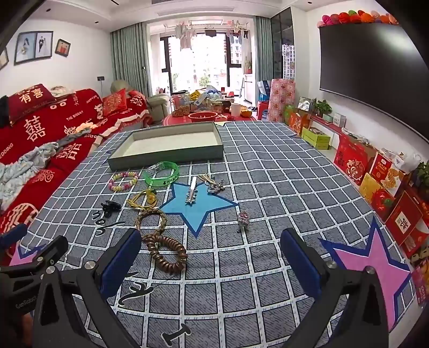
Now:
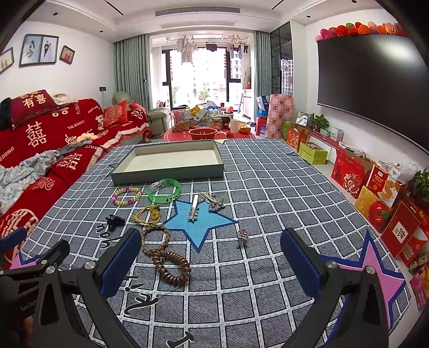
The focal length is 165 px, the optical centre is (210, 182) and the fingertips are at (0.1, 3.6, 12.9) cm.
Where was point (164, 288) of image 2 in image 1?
[160, 276]
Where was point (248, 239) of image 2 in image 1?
[249, 223]
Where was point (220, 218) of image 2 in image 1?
[220, 200]
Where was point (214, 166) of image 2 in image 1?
[214, 147]
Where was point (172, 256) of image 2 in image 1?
[168, 242]
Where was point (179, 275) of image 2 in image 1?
[175, 262]
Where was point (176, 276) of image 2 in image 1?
[172, 263]
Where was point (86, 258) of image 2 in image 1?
[82, 246]
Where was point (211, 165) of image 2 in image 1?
[210, 146]
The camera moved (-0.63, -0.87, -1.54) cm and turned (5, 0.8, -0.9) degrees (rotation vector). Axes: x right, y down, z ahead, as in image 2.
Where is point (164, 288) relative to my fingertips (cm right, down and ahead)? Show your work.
In image 1: (160, 276)
Lens distortion: noticeable, but triangulation still works here
Without the rotation = (160, 276) rotated by (-5, -0.8, 0.9) degrees = (153, 296)
Parallax in x = 153 - 164 = -11 px
Pixels from centre = 153 - 210 = -57 px
Depth = (focal length * move right - pixels from centre * move ahead) / parallax = (165 * (-0.63) - (-57) * (-1.54)) / (-11) = (-103.95 - 87.78) / (-11) = -191.73 / (-11) = 17.4 cm
Right of the camera: about -5.8 cm
Down from the camera: about 13.5 cm
From the fingertips = (right, down, depth) - fingertips = (-5.8, 13.5, 17.4) - (0.1, 3.6, 12.9) = (-5.9, 9.9, 4.5) cm
Is that point where the fingertips would close? no
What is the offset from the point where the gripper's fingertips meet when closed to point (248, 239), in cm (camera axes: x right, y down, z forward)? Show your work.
In image 1: (249, 223)
Lens distortion: small
Without the rotation = (249, 223) rotated by (-5, -0.8, 0.9) degrees = (247, 239)
Parallax in x = 247 - 248 = -1 px, too small to triangulate
Depth: about 23.7 cm
Right of the camera: about 5.9 cm
Down from the camera: about 8.6 cm
From the fingertips = (right, down, depth) - fingertips = (5.9, 8.6, 23.7) - (0.1, 3.6, 12.9) = (5.8, 5.0, 10.8) cm
Is that point where the fingertips would close? no
